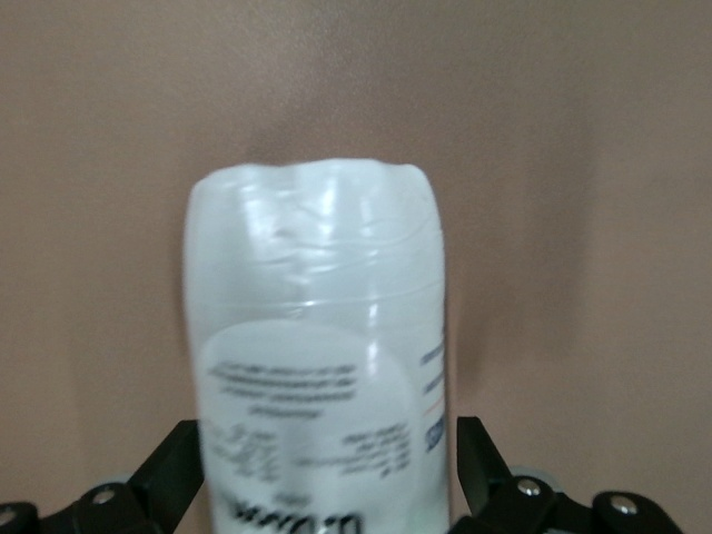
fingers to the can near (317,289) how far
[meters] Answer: 0.082
